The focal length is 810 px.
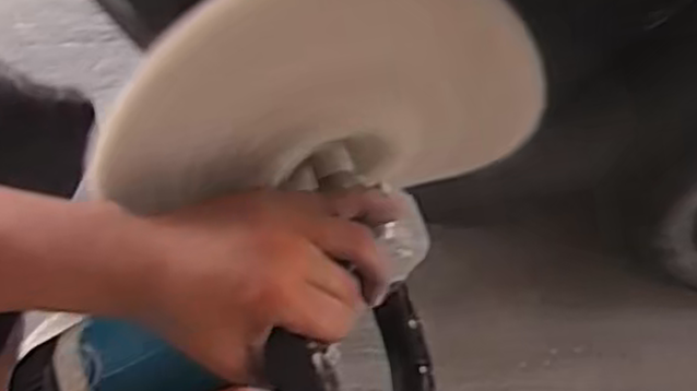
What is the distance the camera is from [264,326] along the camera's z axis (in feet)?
1.266

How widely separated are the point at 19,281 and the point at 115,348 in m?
0.097

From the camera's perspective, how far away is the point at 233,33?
1.262ft

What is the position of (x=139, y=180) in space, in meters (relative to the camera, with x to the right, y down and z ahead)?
(-0.111, -0.008, 0.427)

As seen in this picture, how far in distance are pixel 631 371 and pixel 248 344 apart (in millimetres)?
609

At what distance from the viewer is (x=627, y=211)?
2.173ft

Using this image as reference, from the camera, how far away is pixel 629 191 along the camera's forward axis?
2.074 ft

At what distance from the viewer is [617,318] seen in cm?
89.5

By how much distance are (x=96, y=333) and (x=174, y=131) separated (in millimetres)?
143

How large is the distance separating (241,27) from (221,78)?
0.029 meters

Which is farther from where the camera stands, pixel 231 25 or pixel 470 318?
pixel 470 318

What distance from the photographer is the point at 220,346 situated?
15.78 inches

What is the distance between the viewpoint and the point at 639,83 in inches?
19.32

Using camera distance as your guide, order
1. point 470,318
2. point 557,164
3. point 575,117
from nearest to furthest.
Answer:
1. point 575,117
2. point 557,164
3. point 470,318

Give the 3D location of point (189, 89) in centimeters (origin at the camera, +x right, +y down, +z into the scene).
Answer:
(-7.8, -5.2, 40.0)

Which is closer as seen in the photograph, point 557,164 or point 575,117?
point 575,117

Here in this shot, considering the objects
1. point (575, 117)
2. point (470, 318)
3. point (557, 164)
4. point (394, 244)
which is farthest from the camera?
point (470, 318)

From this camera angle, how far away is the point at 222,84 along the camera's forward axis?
1.317 feet

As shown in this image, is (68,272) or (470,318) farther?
(470,318)

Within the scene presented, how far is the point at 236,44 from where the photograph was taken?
0.388 metres

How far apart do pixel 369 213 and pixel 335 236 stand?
0.082ft

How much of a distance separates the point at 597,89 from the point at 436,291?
1.332ft

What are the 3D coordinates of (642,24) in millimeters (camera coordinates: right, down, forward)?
(156, -90, 436)
